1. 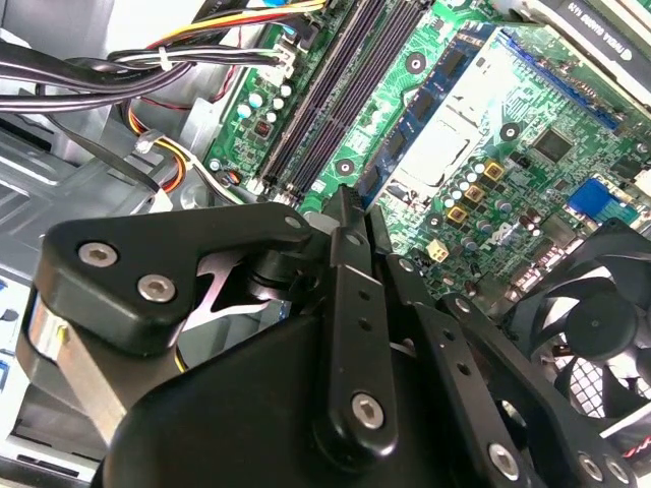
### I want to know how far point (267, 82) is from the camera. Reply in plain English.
Somewhere near 23.4 cm.

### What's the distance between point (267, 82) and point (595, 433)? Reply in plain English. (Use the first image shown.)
approx 22.0 cm

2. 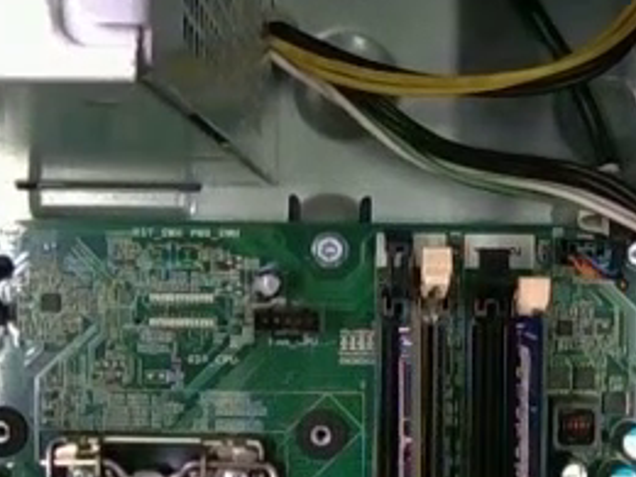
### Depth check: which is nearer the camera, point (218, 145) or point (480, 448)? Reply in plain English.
Point (218, 145) is in front.

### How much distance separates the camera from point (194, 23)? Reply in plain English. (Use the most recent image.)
The depth is 11.2 cm.

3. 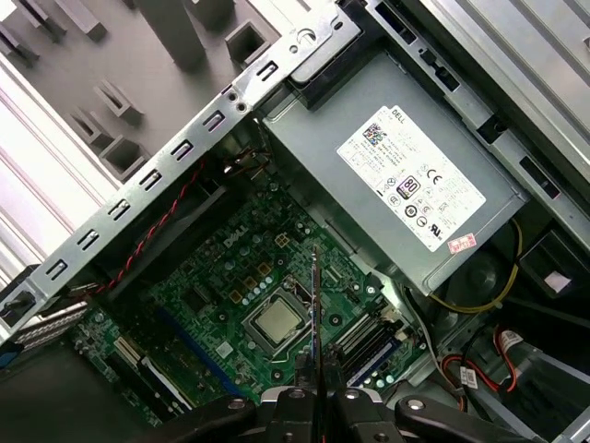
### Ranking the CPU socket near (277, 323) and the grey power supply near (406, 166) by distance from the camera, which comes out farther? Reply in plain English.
My answer is the CPU socket.

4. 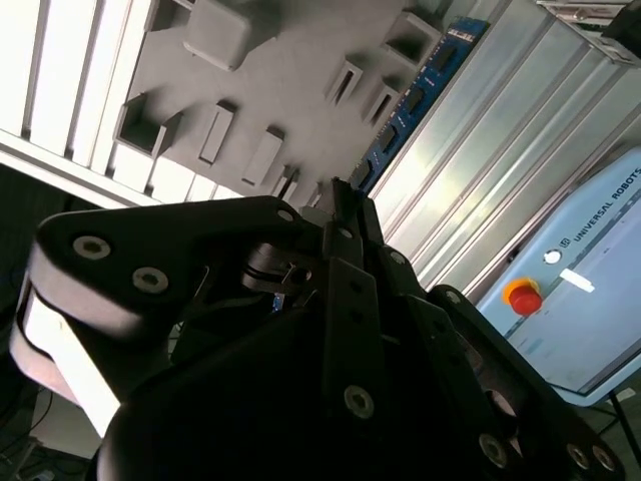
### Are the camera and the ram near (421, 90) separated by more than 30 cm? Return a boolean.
False

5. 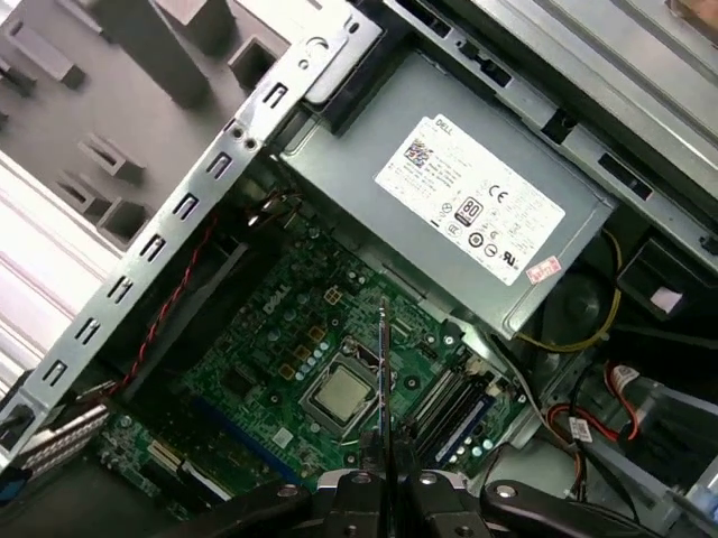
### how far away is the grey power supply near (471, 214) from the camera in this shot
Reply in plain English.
Roughly 19.9 cm from the viewpoint.

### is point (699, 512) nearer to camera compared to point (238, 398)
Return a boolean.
True

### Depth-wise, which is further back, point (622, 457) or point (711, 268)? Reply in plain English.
Probably point (622, 457).

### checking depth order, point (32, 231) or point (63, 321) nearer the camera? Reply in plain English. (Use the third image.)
Point (63, 321), it seems.

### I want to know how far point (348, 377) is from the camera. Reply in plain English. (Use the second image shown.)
I'd say 22.5 cm.

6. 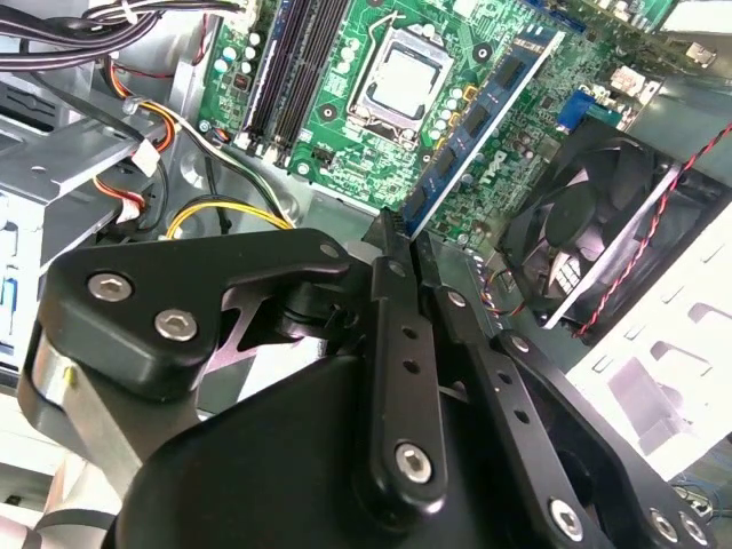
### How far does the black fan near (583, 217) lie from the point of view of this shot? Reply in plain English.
22.1 cm from the camera.

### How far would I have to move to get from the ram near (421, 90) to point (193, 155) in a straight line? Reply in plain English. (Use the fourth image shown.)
The distance is about 27.7 cm.

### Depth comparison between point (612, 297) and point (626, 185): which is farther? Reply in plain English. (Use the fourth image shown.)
Point (612, 297) sits farther back.

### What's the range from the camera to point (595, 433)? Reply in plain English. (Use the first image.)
I'd estimate 8.9 cm.

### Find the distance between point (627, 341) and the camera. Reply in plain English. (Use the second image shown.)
Around 22.3 cm.

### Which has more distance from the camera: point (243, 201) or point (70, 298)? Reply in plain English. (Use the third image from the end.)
Point (243, 201) is the more distant one.

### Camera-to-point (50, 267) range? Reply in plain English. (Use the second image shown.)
22.9 cm from the camera.

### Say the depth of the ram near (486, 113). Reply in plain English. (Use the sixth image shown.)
Maybe 15.1 cm.

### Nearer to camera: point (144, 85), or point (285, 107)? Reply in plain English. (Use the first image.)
Point (144, 85), it seems.

